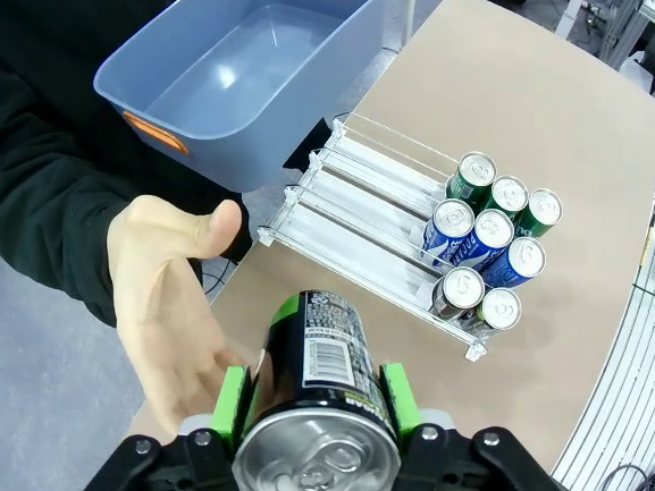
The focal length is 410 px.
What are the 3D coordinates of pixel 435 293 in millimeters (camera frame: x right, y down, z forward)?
(144, 63, 529)

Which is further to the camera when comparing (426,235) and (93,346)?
(93,346)

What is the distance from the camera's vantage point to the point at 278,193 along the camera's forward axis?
5.513 feet

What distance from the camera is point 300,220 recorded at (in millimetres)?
645

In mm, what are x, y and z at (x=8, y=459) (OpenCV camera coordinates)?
(-1508, 1006, 1299)

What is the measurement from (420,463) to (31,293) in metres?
2.075

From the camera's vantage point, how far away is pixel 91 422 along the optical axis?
137.7cm

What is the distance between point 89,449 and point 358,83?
2035mm

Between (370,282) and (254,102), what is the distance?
1.027 feet

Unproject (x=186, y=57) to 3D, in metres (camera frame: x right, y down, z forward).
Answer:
(-0.165, -0.225, 0.430)

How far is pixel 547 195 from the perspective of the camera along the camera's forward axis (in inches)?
19.27

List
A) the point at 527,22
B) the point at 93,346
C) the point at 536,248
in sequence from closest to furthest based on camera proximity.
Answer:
1. the point at 536,248
2. the point at 527,22
3. the point at 93,346

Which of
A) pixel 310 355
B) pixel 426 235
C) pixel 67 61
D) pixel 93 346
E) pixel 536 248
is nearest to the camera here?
pixel 310 355

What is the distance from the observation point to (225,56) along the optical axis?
45.1 centimetres

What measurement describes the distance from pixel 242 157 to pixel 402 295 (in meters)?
0.351

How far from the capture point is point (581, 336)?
1.834 feet

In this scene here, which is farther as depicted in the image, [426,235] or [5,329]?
[5,329]

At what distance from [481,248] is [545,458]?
351 millimetres

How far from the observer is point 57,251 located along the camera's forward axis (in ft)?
0.932

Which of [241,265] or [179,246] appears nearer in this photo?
[179,246]

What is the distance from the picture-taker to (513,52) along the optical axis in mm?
747

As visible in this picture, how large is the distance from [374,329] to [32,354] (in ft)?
5.639

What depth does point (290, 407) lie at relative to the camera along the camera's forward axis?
0.103 metres
